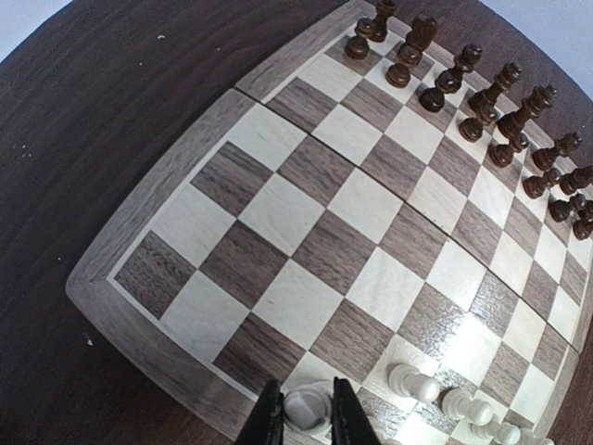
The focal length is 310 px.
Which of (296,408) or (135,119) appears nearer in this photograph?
(296,408)

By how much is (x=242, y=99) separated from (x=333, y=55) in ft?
0.226

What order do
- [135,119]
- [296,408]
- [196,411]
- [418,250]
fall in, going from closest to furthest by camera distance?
[296,408]
[196,411]
[418,250]
[135,119]

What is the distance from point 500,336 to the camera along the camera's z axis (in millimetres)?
143

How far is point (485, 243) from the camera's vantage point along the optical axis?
15.7cm

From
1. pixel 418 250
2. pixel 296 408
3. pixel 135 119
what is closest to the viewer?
pixel 296 408

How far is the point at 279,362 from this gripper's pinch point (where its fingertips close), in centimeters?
3.8

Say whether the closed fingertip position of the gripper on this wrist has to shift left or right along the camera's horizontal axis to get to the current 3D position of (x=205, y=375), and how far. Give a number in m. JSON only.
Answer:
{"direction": "left", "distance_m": 0.045}

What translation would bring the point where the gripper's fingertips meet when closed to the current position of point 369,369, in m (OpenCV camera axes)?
(0.029, 0.010, 0.039)

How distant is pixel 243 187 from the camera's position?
0.482 ft

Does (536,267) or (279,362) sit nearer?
(279,362)

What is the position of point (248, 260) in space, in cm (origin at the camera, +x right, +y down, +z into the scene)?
(-2.5, 1.3, 13.9)

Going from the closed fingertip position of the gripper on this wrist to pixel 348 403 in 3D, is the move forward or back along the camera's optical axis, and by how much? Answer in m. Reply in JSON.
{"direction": "back", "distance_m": 0.017}

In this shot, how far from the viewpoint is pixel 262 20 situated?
0.214 m

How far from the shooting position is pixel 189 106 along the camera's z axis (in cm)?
18.4

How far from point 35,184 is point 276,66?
0.179m

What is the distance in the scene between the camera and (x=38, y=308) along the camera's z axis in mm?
138

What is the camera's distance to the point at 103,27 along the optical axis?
0.197 meters

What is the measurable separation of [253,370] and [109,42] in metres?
0.268

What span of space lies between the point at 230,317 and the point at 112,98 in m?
0.174

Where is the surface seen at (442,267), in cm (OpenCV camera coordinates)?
(7.1, 1.8, 14.9)

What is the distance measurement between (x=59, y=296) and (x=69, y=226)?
0.139 feet

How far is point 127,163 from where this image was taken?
16.8cm

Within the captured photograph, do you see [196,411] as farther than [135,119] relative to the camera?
No

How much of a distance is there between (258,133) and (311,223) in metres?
0.056

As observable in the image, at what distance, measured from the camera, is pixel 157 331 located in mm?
125

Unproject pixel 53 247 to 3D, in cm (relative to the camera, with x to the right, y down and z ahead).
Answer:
(-15.4, 0.9, 14.8)
